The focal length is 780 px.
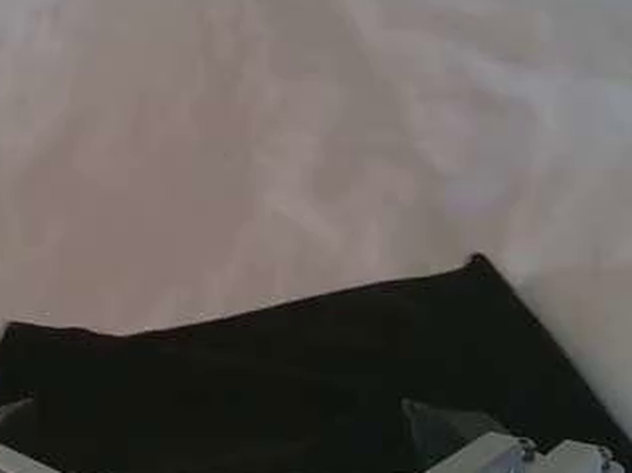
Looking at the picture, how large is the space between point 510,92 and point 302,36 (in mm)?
113

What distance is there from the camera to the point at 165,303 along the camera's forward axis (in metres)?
0.307

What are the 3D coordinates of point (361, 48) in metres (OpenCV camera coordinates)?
(0.022, -0.094, 0.396)

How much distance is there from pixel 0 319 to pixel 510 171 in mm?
219

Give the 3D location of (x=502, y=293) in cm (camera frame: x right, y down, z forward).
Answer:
(6.0, 1.9, 26.8)

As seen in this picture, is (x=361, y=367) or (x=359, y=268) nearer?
(x=361, y=367)

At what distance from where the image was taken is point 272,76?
39.3 cm

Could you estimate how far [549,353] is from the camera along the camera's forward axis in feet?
0.827

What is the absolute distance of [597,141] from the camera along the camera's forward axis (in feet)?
1.075

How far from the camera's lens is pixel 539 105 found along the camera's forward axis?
34.8cm

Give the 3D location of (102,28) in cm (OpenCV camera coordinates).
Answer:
(-12.8, -12.6, 45.3)

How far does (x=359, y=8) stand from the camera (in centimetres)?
41.7

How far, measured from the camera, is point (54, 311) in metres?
0.313

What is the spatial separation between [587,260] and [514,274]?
24 mm

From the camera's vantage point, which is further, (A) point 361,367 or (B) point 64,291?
(B) point 64,291

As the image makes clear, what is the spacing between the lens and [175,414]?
9.87 inches

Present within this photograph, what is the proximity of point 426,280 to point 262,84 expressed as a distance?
15.8cm

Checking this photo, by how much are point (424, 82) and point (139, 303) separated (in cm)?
16.8

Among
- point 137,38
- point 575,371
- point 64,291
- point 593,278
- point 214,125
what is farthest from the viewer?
point 137,38

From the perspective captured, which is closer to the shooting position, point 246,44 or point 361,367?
point 361,367

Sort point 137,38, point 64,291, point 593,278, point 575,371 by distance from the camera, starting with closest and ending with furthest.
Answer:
1. point 575,371
2. point 593,278
3. point 64,291
4. point 137,38

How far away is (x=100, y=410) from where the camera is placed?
0.830 feet

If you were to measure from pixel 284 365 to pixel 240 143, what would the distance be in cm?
13.8
